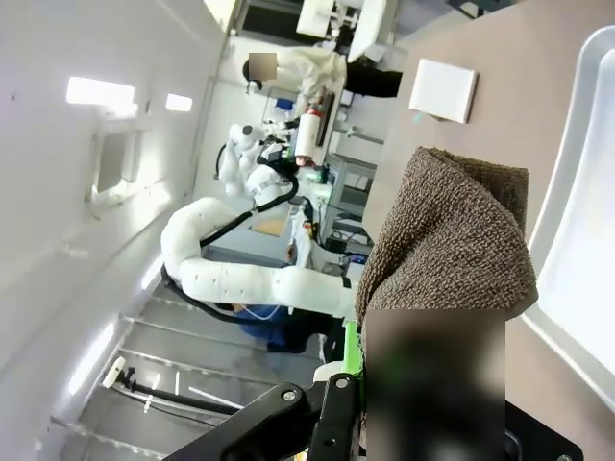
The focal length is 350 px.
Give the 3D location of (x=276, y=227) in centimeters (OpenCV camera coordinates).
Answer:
(-24.9, -13.5, 335.1)

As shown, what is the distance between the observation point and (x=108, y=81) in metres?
2.342

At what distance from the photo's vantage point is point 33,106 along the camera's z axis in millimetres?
1552

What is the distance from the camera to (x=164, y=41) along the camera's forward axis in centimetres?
311.5

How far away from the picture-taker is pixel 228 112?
17.632 feet

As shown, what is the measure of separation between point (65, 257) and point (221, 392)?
77.26 inches

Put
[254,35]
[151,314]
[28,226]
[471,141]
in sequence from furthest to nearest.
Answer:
1. [254,35]
2. [151,314]
3. [28,226]
4. [471,141]

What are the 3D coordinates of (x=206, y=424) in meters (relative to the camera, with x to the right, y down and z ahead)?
(-0.856, 1.636, 2.754)

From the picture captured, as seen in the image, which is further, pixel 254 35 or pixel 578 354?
pixel 254 35

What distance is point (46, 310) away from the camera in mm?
2078

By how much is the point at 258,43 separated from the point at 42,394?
18.345 feet

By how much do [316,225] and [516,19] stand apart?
211.6 cm

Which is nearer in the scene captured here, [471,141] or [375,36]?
[471,141]

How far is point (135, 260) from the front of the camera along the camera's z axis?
3706 mm

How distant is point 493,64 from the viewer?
0.491 meters

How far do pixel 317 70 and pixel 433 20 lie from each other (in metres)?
1.443

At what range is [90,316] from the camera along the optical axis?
2.784 m

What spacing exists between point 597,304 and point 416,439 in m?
0.301

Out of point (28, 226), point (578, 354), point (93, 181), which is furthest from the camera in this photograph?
point (93, 181)

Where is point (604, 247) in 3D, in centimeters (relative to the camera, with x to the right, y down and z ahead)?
(29.9, 0.6, 25.4)

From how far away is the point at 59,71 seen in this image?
66.62 inches

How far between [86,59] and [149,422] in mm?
2969

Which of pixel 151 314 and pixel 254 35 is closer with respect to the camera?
pixel 151 314
